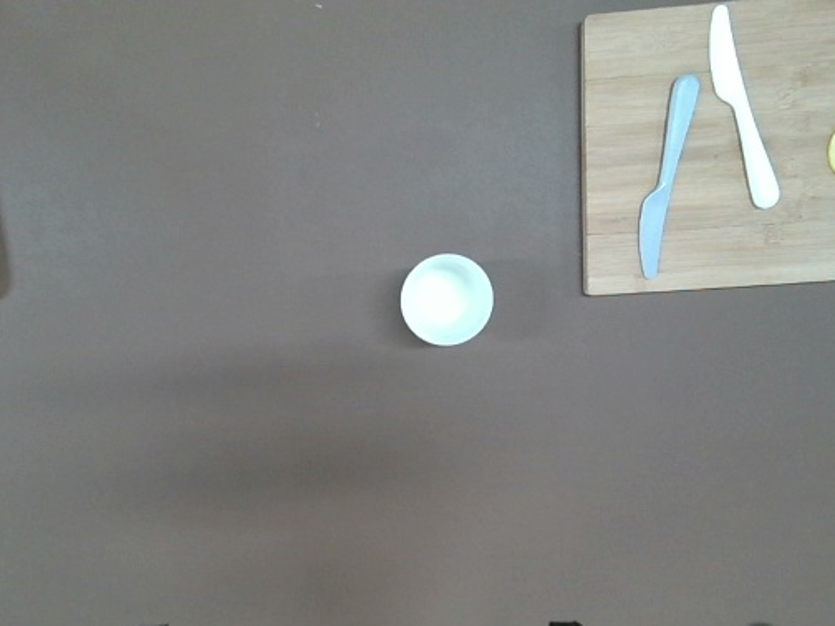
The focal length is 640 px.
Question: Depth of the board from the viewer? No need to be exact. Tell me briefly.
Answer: Looks like 582 mm.

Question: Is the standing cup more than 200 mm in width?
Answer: No

